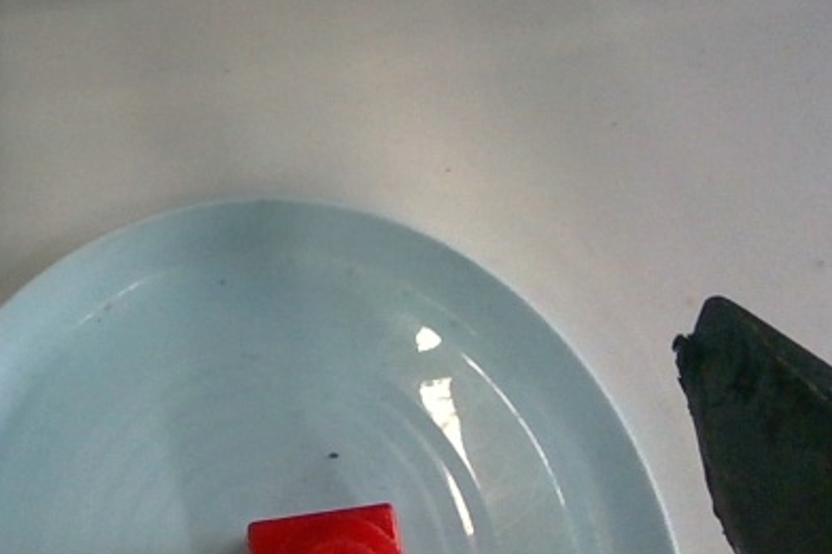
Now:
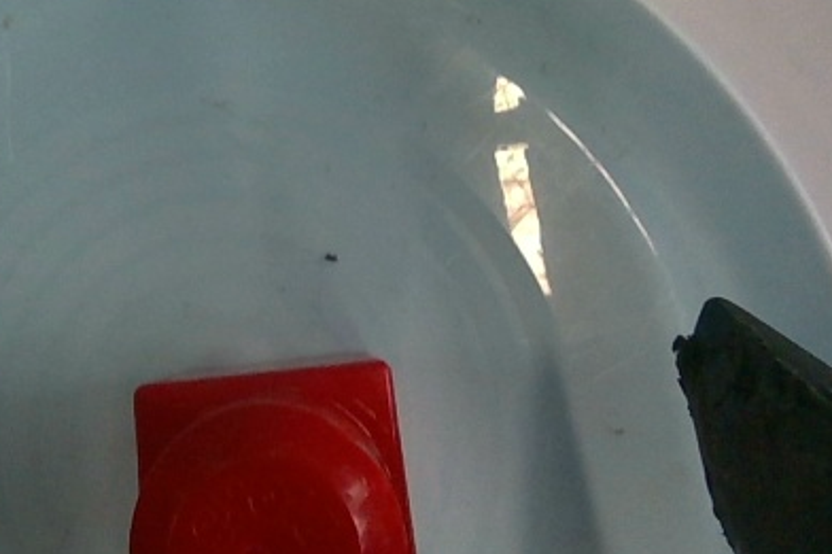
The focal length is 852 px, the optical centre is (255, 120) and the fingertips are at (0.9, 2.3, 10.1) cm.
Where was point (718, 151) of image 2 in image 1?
[563, 374]
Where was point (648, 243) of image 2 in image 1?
[530, 435]
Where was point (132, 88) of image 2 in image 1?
[194, 347]
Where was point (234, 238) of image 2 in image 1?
[270, 445]
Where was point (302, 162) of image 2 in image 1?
[309, 391]
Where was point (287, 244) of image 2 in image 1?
[305, 447]
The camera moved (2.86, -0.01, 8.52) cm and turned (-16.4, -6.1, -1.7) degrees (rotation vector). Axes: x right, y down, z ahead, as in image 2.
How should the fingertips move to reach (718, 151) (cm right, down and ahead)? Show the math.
In image 1: (563, 374)
Lens distortion: small
Without the rotation = (563, 374) rotated by (16.4, 6.1, 1.7) degrees = (650, 138)
Shift in x = 650 - 718 = -68 px
Pixels from centre = 650 - 255 = 395 px
Depth = (focal length × move right - pixels from centre × move ahead) / shift = (852 × 2.86 - 395 × 8.52) / (-68) = (2436.72 - 3365.4) / (-68) = -928.68 / (-68) = 13.7 cm
Right of the camera = (x - centre x) × depth / focal length = (718 - 255) × 13.7 / 852 = 7.4 cm
Down from the camera = (y - centre y) × depth / focal length = (151 - 120) × 13.7 / 852 = 0.5 cm
From the fingertips = (right, down, depth) - fingertips = (7.4, 0.5, 13.7) - (0.9, 2.3, 10.1) = (6.5, -1.8, 3.6) cm
If I closed now, would that point be between the fingertips? no
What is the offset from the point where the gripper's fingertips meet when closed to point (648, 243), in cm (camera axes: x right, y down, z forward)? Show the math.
In image 1: (530, 435)
Lens distortion: small
Without the rotation = (530, 435) rotated by (16.4, 6.1, 1.7) degrees = (608, 194)
Shift in y = 194 - 243 = -49 px
Pixels from centre = 194 - 120 = 74 px
Depth = (focal length × move down - pixels from centre × move ahead) / shift = (852 × (-0.01) - 74 × 8.52) / (-49) = (-8.52 - 630.48) / (-49) = -639 / (-49) = 13.0 cm
Right of the camera = (x - centre x) × depth / focal length = (648 - 255) × 13.0 / 852 = 6.0 cm
Down from the camera = (y - centre y) × depth / focal length = (243 - 120) × 13.0 / 852 = 1.9 cm
From the fingertips = (right, down, depth) - fingertips = (6.0, 1.9, 13.0) - (0.9, 2.3, 10.1) = (5.1, -0.4, 2.9) cm
If I closed now, would that point be between the fingertips? no
